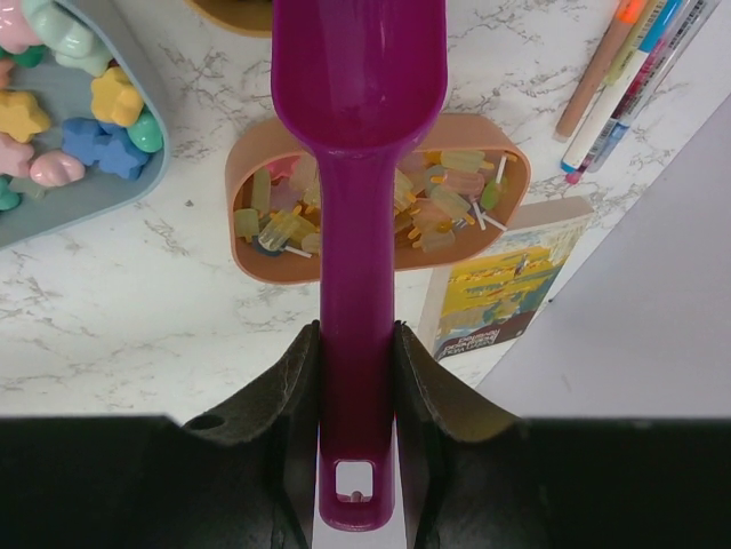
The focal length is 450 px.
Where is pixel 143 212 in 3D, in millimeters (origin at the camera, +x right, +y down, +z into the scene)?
(-135, -39, 271)

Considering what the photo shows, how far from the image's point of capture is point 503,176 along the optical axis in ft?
0.96

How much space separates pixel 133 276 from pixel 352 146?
0.24m

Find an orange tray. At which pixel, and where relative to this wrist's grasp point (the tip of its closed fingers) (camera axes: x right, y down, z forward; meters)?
(243, 172), offset (-0.059, -0.073, 0.077)

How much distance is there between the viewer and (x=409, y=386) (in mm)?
96

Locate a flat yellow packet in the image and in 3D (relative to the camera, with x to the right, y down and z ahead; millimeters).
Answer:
(503, 292), at (133, 16, 424)

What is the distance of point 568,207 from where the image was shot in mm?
375

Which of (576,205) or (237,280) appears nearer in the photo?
(237,280)

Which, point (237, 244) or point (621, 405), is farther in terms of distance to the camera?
point (621, 405)

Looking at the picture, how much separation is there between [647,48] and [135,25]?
291mm

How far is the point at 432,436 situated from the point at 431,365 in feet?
0.14

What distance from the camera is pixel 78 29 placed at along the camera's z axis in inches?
6.06

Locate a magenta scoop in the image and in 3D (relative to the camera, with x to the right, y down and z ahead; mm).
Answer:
(356, 137), at (-2, -39, 126)

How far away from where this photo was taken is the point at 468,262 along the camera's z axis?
0.37m

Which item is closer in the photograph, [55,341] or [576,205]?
[55,341]

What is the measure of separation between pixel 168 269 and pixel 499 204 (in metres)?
0.23

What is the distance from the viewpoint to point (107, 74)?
7.09 inches

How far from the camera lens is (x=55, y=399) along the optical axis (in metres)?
0.39

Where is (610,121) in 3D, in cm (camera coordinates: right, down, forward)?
(17.7, -11.0, 31.6)

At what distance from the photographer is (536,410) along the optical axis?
0.55 metres
